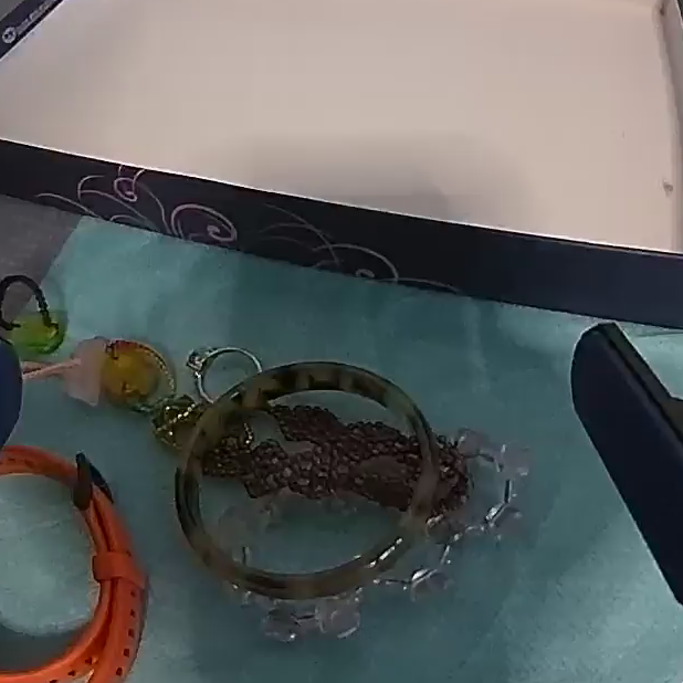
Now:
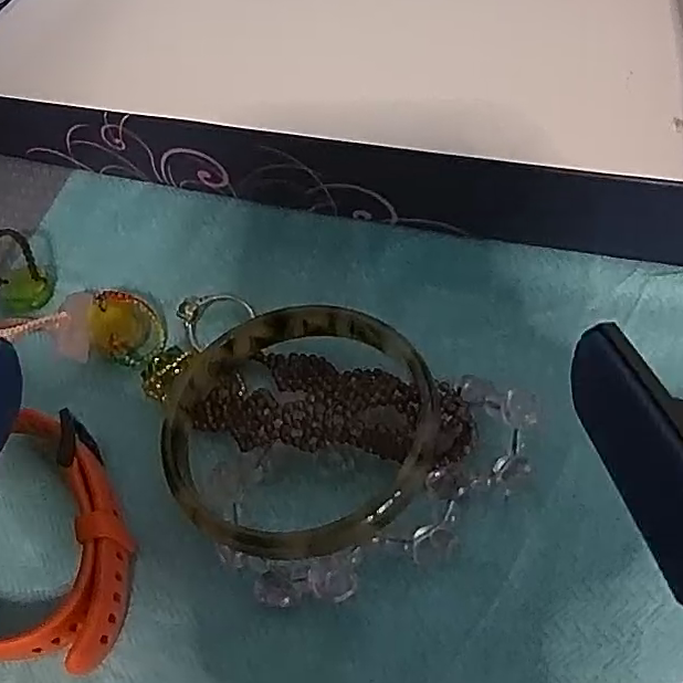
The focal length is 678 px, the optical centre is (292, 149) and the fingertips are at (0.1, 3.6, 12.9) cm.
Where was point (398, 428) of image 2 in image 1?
[398, 477]
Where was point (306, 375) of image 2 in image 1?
[311, 426]
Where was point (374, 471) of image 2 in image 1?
[376, 518]
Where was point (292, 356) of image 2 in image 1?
[297, 408]
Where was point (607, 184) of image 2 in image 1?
[597, 253]
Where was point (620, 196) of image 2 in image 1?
[610, 264]
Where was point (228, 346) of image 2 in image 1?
[237, 398]
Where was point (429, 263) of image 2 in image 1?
[428, 320]
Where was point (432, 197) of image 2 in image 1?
[433, 260]
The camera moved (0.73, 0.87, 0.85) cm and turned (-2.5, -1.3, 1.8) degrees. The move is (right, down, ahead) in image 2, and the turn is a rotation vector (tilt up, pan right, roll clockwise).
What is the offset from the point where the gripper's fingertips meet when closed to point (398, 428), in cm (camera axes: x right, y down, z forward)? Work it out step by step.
Match in image 1: (398, 477)
Lens distortion: too large to triangulate
Estimated depth: about 14.0 cm
Right of the camera: about 2.4 cm
Down from the camera: about 6.2 cm
Offset = (right, down, depth) - fingertips = (2.4, 6.2, 14.0) - (0.1, 3.6, 12.9) = (2.3, 2.6, 1.1) cm
Would closing now pinch that exact spot? no
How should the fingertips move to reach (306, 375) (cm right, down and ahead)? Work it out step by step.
Match in image 1: (311, 426)
Lens distortion: significant, but it mostly cancels in the depth
Without the rotation = (311, 426) rotated by (2.5, 1.3, -1.8) degrees = (334, 391)
Parallax in x = 334 - 306 = 28 px
Pixels from centre = 334 - 292 = 42 px
Depth = (focal length * move right - pixels from centre * move ahead) / parallax = (678 * 0.73 - 42 * 0.85) / 28 = (494.94 - 35.7) / 28 = 459.24 / 28 = 16.4 cm
Right of the camera: about 0.4 cm
Down from the camera: about 5.7 cm
Offset = (right, down, depth) - fingertips = (0.4, 5.7, 16.4) - (0.1, 3.6, 12.9) = (0.3, 2.1, 3.5) cm
Would closing now pinch that exact spot? no
